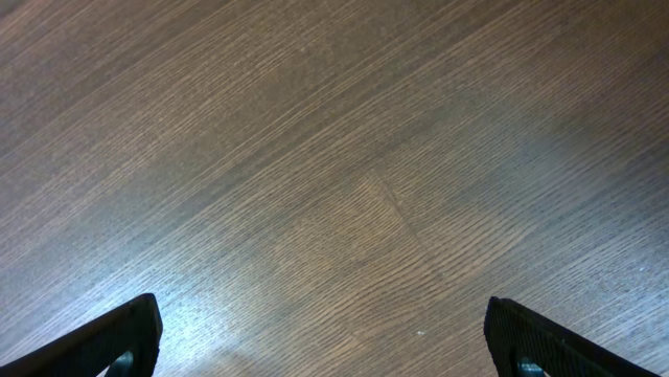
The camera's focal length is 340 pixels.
How far apart are the spot at pixel (379, 294) and the spot at pixel (456, 140) in real space, point to point?
[a] 6.9 centimetres
[b] 12.5 centimetres
=> [b]
How far apart are the spot at pixel (170, 219) and the spot at pixel (67, 165) in real space, point to point?
[a] 15.8 centimetres
[b] 10.0 centimetres
[c] 24.8 centimetres
[d] 6.4 centimetres
=> [b]
How far apart are the spot at pixel (537, 50) and the spot at pixel (566, 340) in real space, point to point?
[a] 24.6 centimetres
[b] 103.4 centimetres
[c] 50.5 centimetres
=> [a]
How far into the scene is the spot at pixel (67, 165), counting from the camera?
[a] 124.0 centimetres
[b] 12.9 centimetres
[c] 27.4 centimetres
[d] 58.2 centimetres
=> [c]
Camera distance of the spot at pixel (170, 219)?
[a] 40.4 centimetres
[b] 26.3 centimetres
=> [b]
How far is the spot at pixel (379, 294) from where the picture was taken?
[a] 5.8 centimetres
[b] 11.9 centimetres
[c] 50.1 centimetres
[d] 24.5 centimetres
=> [d]
i need the depth for the spot at pixel (456, 140)
[a] 24.8 centimetres
[b] 17.2 centimetres
[c] 35.7 centimetres
[d] 51.4 centimetres
=> [a]
Compute the depth of the spot at pixel (537, 50) in camera coordinates.
[a] 24.7 centimetres
[b] 14.0 centimetres
=> [a]
